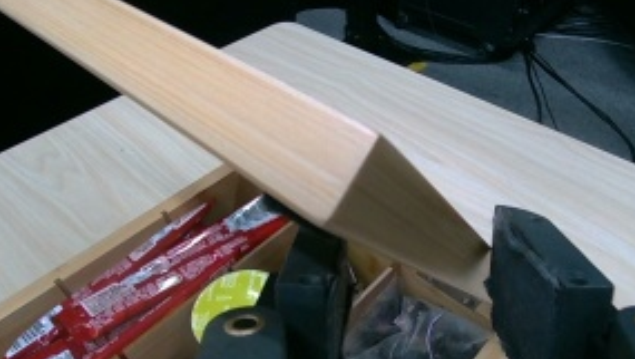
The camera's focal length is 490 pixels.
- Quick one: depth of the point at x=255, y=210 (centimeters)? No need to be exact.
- The point at x=255, y=210 sits about 34 centimeters away.
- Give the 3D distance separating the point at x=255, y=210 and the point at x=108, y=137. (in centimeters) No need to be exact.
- About 26 centimeters.
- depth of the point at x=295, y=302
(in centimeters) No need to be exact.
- Looks like 7 centimeters.
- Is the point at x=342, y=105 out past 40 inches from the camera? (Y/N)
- N
